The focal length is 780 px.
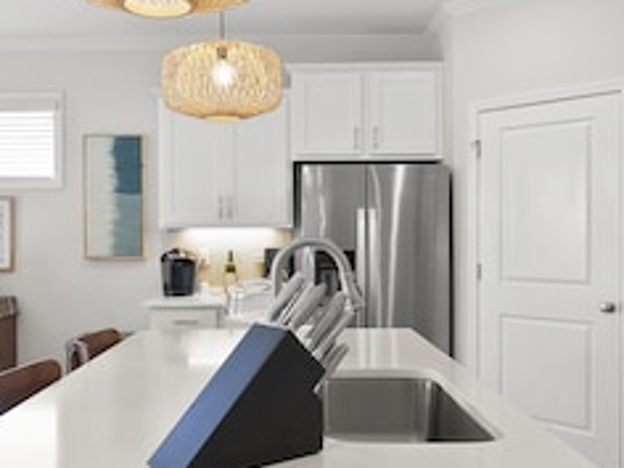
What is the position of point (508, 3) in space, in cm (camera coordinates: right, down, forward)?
(108, -126, 434)

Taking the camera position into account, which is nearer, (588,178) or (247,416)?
(247,416)

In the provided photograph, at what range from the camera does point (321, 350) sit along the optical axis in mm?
1361

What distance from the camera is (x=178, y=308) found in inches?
188

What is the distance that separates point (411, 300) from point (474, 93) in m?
1.25

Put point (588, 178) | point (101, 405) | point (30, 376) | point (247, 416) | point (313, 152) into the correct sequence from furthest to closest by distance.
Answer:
1. point (313, 152)
2. point (588, 178)
3. point (30, 376)
4. point (101, 405)
5. point (247, 416)

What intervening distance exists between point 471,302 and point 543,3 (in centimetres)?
168

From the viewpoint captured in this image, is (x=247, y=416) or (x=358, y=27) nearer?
(x=247, y=416)

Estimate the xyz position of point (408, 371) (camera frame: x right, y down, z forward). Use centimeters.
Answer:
(25, 37, 206)

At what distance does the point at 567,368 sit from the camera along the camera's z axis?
159 inches

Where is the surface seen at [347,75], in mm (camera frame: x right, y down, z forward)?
(216, -992, 4901)

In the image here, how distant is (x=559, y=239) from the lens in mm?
4100

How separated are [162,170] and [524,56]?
231 cm

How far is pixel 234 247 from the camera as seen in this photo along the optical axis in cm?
526

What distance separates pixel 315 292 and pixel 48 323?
4.41m

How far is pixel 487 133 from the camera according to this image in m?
4.43

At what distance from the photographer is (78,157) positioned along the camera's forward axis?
5.28 m

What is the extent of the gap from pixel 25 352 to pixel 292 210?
6.95 ft

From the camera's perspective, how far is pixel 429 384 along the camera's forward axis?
200cm

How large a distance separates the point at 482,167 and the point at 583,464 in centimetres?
334

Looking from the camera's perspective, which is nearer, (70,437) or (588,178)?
(70,437)

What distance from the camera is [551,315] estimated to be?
4.13m

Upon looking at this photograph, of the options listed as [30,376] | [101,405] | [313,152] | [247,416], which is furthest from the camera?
[313,152]
